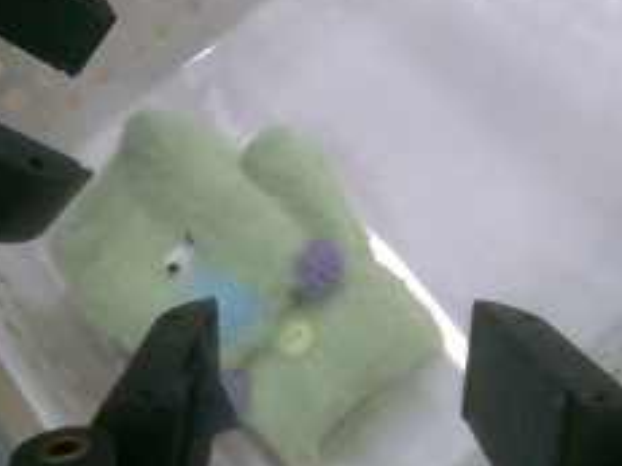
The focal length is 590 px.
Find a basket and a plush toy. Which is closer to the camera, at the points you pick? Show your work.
Basket: at (585, 136), depth ≈ 21.5 cm
Plush toy: at (200, 219), depth ≈ 16.9 cm
Depths: 16.9 < 21.5
Closer to the camera: plush toy
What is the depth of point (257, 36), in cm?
25.1
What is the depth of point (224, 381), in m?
0.170
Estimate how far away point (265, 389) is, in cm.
17.2
